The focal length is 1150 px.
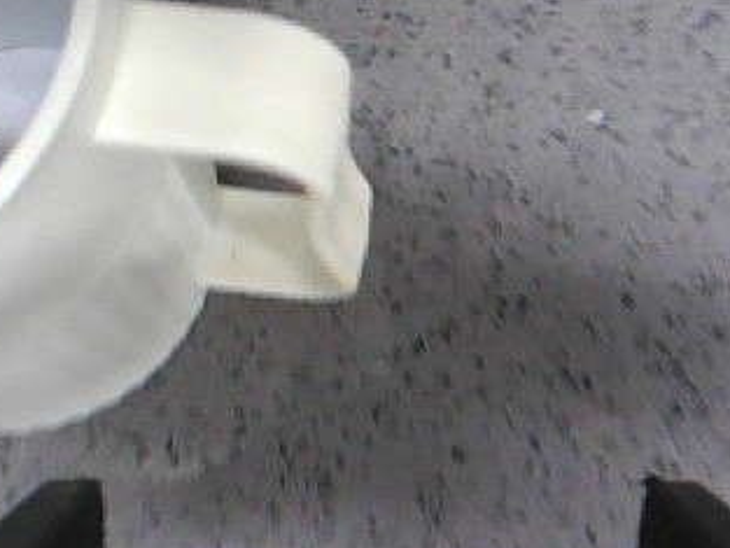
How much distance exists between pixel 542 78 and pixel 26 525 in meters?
0.154

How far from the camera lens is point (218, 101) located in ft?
0.451

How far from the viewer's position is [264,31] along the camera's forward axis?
14.1cm

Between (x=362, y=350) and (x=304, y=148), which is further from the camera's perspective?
(x=362, y=350)

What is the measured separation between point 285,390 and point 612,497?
0.062 m

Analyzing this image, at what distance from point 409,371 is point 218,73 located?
90 mm

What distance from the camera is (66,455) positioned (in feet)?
0.697

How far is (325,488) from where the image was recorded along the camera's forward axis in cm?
20.9

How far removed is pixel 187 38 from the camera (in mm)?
139

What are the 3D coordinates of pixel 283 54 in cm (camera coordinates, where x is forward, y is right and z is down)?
(14.0, -1.0, -2.7)

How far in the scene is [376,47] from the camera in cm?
23.0

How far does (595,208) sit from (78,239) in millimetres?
109

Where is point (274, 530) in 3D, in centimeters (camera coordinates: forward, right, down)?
(20.7, -1.6, 4.6)

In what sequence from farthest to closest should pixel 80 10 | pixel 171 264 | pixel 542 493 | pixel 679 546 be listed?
pixel 542 493 > pixel 171 264 > pixel 80 10 > pixel 679 546

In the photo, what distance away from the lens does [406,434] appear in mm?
210

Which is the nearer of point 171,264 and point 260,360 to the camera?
point 171,264

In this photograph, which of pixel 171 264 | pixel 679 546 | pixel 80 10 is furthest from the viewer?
pixel 171 264

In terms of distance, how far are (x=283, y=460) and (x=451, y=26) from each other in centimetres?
9.2

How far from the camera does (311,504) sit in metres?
0.208

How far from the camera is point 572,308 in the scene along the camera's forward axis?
0.214 m

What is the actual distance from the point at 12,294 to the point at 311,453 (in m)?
0.083

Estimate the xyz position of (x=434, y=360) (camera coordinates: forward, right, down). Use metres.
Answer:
(0.214, 0.013, 0.016)

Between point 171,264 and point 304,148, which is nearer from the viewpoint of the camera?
point 304,148
